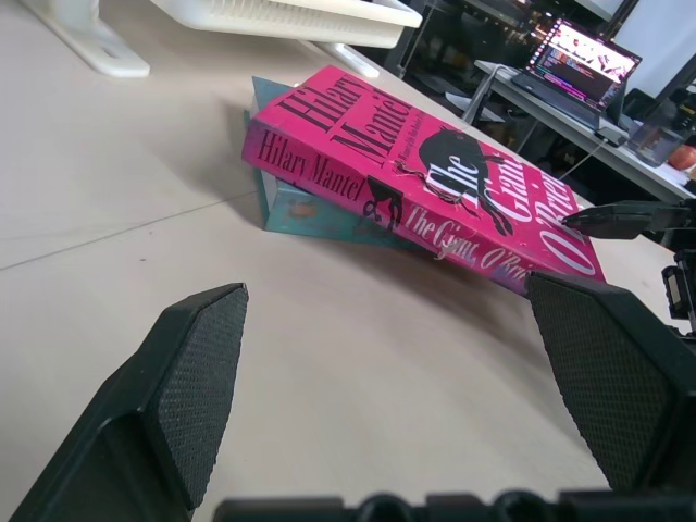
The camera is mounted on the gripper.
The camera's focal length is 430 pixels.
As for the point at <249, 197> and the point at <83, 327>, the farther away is the point at <249, 197>.
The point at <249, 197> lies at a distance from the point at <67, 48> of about 21.3 cm.
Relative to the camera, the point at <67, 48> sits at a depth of 34.0 cm.
